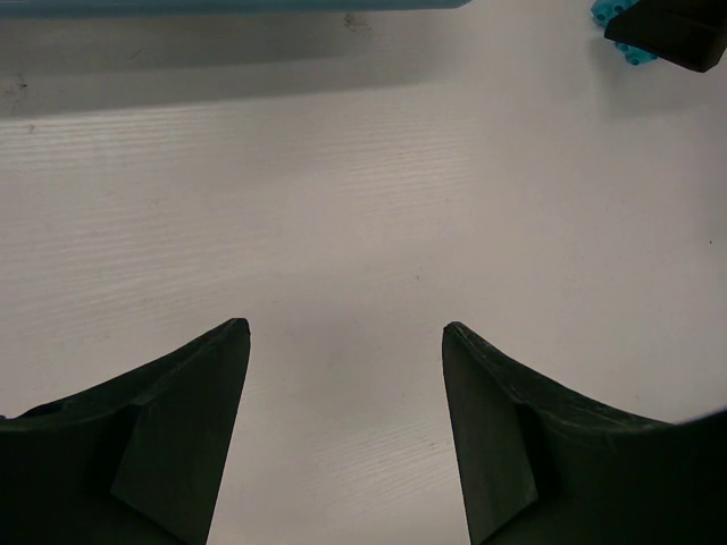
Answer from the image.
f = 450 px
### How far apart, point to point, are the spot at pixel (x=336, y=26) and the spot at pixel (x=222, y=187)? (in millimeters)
My estimate is 126 millimeters.

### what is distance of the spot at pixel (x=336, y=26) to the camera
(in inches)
Around 11.0 inches.

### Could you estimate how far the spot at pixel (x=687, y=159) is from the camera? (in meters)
0.401 meters.

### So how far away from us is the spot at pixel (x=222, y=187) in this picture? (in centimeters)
It's about 27.3 centimeters away.

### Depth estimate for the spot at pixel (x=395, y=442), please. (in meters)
Roughly 0.346 meters from the viewpoint.

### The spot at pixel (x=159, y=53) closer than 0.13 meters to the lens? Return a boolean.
false

